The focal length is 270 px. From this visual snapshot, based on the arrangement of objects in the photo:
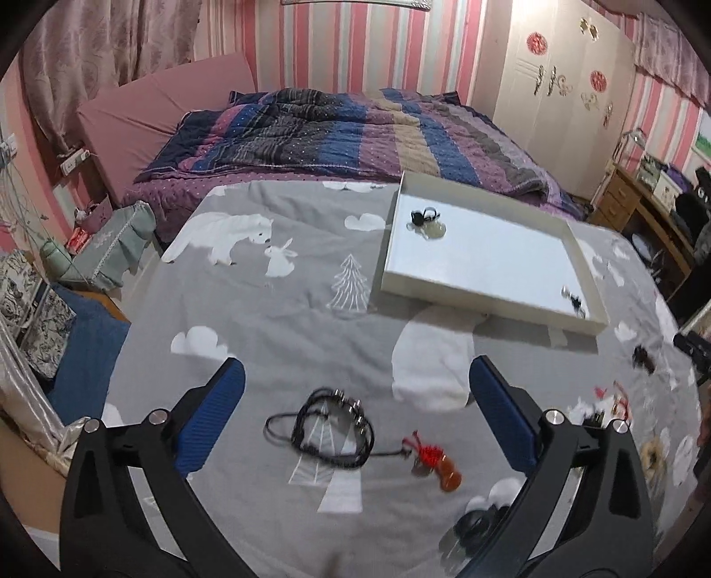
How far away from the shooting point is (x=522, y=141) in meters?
1.901

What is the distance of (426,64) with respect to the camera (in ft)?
6.433

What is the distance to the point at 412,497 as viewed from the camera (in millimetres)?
172

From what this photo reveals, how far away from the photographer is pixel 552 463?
0.044m

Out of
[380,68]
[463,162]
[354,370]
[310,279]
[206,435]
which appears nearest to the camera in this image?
[206,435]

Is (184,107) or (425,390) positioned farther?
(184,107)

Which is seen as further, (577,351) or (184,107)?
(184,107)

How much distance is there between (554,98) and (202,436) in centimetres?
284.0

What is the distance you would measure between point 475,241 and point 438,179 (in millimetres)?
127

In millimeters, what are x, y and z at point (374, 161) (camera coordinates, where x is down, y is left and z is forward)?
(-481, -78, 1005)

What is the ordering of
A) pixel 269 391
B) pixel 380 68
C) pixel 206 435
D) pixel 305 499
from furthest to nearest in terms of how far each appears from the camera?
pixel 380 68, pixel 269 391, pixel 305 499, pixel 206 435

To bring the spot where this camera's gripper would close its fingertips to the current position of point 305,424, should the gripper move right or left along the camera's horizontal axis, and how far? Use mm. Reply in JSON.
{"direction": "left", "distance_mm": 42}

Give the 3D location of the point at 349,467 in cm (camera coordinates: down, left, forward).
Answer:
(15.0, 0.4, 18.8)

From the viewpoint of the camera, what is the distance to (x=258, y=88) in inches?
85.75

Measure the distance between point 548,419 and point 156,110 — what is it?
1.827m

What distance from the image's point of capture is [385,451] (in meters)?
0.198

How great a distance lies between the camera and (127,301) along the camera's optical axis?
878 millimetres

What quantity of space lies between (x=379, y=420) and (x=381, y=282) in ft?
0.514

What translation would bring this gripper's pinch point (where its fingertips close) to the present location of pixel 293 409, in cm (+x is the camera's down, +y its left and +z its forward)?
(7.4, 5.3, 8.6)

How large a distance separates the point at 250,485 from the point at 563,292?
0.452 metres

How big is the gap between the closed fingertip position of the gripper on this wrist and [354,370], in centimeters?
12.4

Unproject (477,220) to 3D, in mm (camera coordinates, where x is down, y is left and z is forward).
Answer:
(-104, -203, 414)

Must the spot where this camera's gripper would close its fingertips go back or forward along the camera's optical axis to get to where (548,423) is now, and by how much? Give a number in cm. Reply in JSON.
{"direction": "back", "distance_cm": 7.2}

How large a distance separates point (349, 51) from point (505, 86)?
4.759 feet

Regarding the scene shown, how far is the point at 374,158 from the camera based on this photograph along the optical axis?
1.015 m

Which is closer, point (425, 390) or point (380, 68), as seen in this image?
point (425, 390)

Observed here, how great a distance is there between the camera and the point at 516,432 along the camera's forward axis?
65 mm
